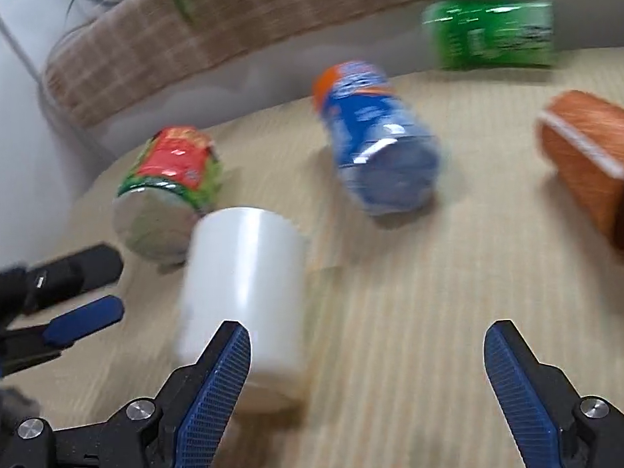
> Estimate how far from the lens the green can seen at 489,35 is. Answer in cm. Just the number.
31.7
> The red-and-green can seen at 169,190 or the blue bottle seen at 383,150, which one's closer?
blue bottle
> How far away from the viewer does the cup seen at 243,290 sit? Answer in cm. Just the number.
18.9
